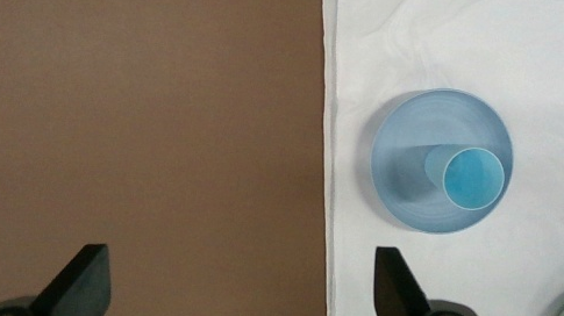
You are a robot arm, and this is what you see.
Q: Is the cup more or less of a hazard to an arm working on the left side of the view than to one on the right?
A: less
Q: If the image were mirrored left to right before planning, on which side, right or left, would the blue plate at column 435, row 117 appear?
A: left
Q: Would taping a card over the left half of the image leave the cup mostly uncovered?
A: yes
